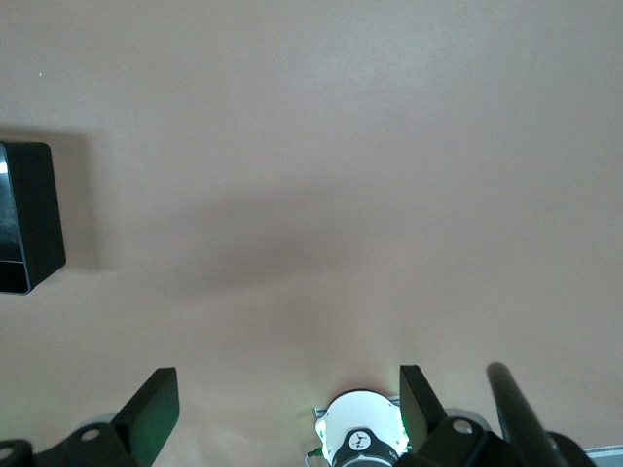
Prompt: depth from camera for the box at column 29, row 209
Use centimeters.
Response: I'd estimate 58.1 cm.

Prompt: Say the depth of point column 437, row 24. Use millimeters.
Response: Point column 437, row 24 sits about 542 mm away.

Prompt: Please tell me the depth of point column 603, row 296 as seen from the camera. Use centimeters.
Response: Approximately 65.6 cm.

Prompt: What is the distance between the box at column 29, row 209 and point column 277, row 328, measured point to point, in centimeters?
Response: 45.1 cm

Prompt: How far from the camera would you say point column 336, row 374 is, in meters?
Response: I'd say 0.734 m.

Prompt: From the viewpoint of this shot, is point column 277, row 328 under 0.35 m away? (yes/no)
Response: No

